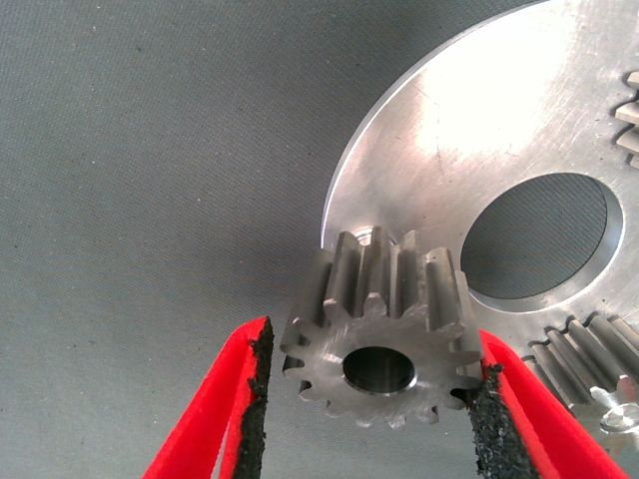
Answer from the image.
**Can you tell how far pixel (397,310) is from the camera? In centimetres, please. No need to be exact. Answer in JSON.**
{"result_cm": 7}

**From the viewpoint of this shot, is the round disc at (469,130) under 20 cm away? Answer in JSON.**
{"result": true}

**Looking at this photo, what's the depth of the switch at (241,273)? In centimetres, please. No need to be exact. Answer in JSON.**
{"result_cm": null}

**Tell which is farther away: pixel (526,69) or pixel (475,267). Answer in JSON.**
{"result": "pixel (475,267)"}

